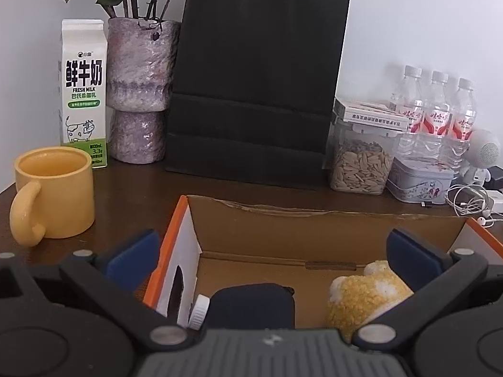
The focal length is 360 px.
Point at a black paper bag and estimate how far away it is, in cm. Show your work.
Position in the image: (261, 43)
Edges: (179, 41), (338, 65)
Apparent span = sqrt((338 - 179)^2 + (65 - 41)^2) = 161 px
True span ≈ 24.4 cm
Depth = focal length * true span / apparent span = 360 * 24.4 / 161 = 54.6 cm
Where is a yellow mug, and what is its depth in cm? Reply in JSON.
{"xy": [54, 204], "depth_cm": 31.4}
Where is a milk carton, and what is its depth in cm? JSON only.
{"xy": [83, 41], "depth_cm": 45.3}
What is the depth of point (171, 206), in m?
0.45
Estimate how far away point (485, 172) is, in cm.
65.6
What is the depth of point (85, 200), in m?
0.35
